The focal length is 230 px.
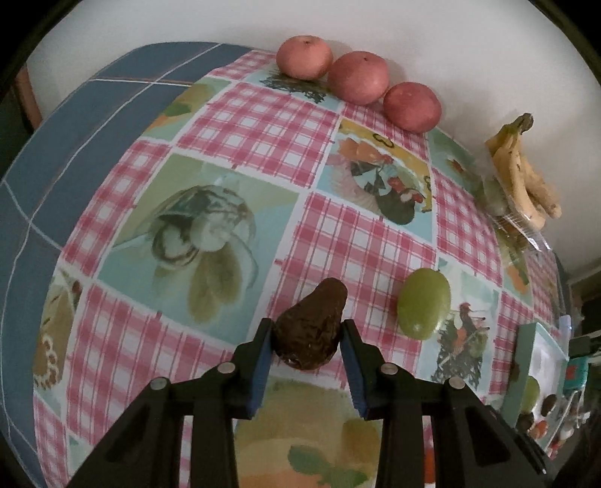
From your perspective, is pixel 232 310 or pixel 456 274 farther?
pixel 456 274

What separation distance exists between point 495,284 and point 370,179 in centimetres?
19.4

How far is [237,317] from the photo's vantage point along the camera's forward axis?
13.4 cm

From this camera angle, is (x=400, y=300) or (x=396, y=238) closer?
(x=400, y=300)

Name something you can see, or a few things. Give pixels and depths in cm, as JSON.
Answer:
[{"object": "dark avocado", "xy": [310, 330], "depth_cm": 10.0}, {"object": "green fruit", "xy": [423, 303], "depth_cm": 13.3}]

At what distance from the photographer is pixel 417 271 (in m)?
0.14

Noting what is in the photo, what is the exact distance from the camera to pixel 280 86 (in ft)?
0.70

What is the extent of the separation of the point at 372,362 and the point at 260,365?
0.139ft

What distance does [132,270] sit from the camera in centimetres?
12.3

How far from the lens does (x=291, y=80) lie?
0.744 feet

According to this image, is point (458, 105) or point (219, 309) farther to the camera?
point (458, 105)

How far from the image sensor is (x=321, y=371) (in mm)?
136

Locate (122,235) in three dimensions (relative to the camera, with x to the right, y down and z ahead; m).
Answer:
(-0.130, -0.020, 0.126)

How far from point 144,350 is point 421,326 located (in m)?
0.18

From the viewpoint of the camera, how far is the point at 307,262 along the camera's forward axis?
0.16m

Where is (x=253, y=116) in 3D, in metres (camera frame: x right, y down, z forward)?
(-0.048, -0.140, 0.184)

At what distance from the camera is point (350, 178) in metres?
0.19

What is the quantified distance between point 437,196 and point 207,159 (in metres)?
0.23
